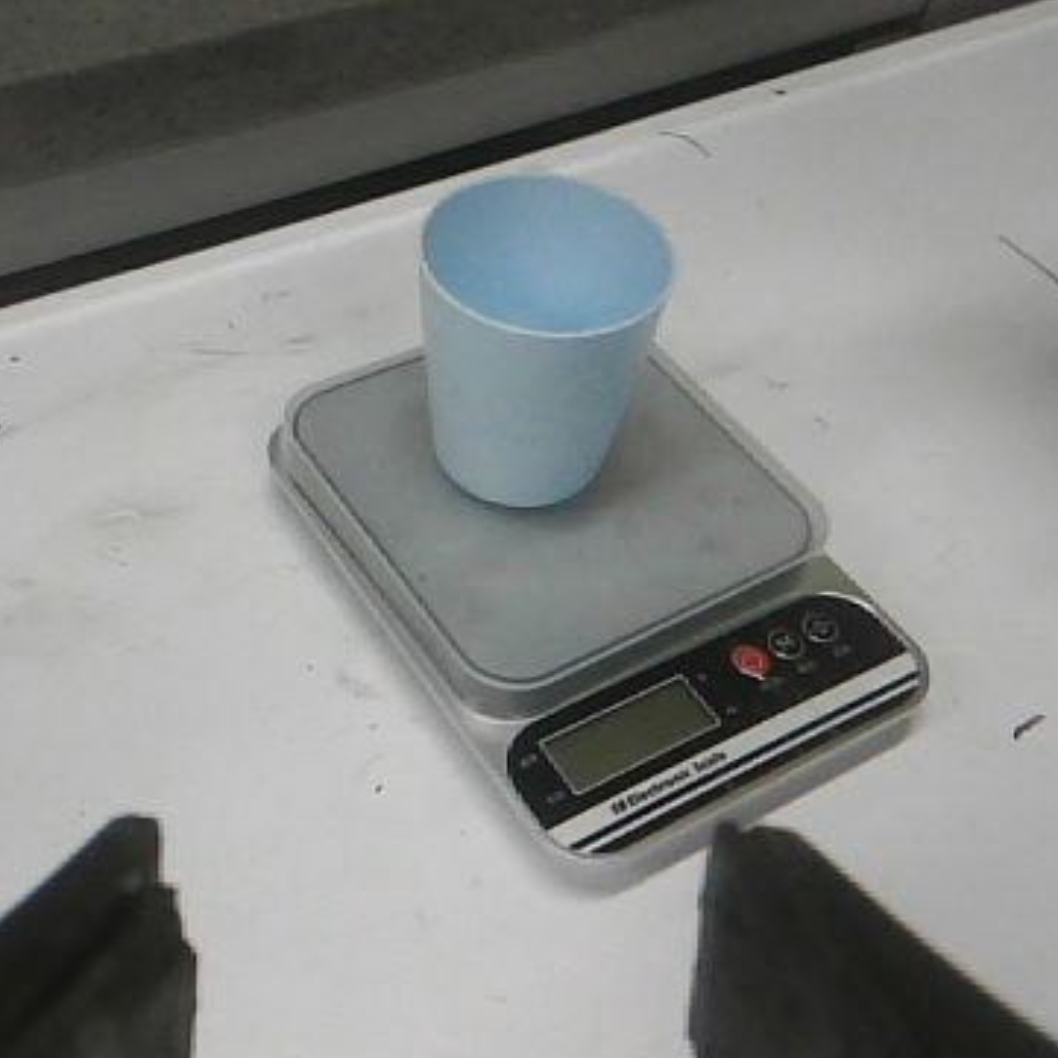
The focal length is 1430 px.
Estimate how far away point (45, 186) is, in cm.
54.1
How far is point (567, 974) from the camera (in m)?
0.40
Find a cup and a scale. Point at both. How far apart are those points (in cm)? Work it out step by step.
Cup: at (549, 274), depth ≈ 45.1 cm
Scale: at (646, 649), depth ≈ 44.0 cm
Offset across the image ≈ 12.1 cm
Depth offset = 45.1 − 44.0 = 1.1 cm
Distance = √(offset across the image² + depth offset²) = √(12.1² + 1.1²) = 12.1 cm
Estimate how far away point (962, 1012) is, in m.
0.09
